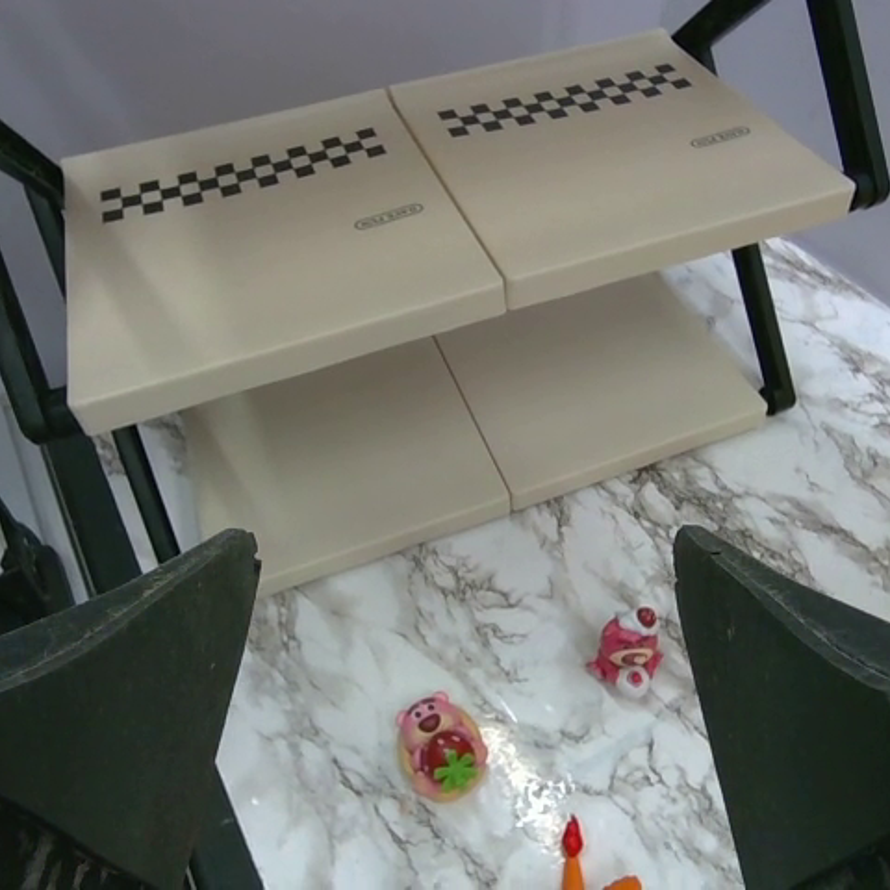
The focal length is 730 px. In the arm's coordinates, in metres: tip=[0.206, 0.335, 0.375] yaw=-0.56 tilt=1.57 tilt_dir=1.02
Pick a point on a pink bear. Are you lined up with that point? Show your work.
Pink bear: pixel (440, 744)
Spot straight below the gripper: (491, 872)
Gap right in the image ≈ -0.028 m
Gap up in the image ≈ 0.058 m
Image right, in the arm's axes = (cos(yaw), sin(yaw)) = (cos(-0.56), sin(-0.56)) = (0.847, -0.531)
Image up, in the arm's axes = (-sin(yaw), cos(yaw)) = (0.531, 0.847)
Move = gap right × image right + gap up × image up = -0.028 × (0.847, -0.531) + 0.058 × (0.531, 0.847) = (0.007, 0.064) m
Goal = tip + move = (0.206, 0.335) + (0.007, 0.064) = (0.213, 0.399) m
Distance to move = √(0.007² + 0.064²) = 0.064 m
Lined up (within 0.02 m)? 0.064 ≥ 0.02, so no
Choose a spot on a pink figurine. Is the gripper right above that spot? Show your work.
Pink figurine: pixel (629, 646)
Spot straight below the gripper: (491, 872)
Gap right in the image ≈ 0.088 m
Gap up in the image ≈ 0.117 m
Image right, in the arm's axes = (cos(yaw), sin(yaw)) = (cos(-0.56), sin(-0.56)) = (0.847, -0.531)
Image up, in the arm's axes = (-sin(yaw), cos(yaw)) = (0.531, 0.847)
Move = gap right × image right + gap up × image up = 0.088 × (0.847, -0.531) + 0.117 × (0.531, 0.847) = (0.137, 0.052) m
Goal = tip + move = (0.206, 0.335) + (0.137, 0.052) = (0.343, 0.387) m
Distance to move = √(0.137² + 0.052²) = 0.147 m
Lined up (within 0.02 m)? 0.147 ≥ 0.02, so no
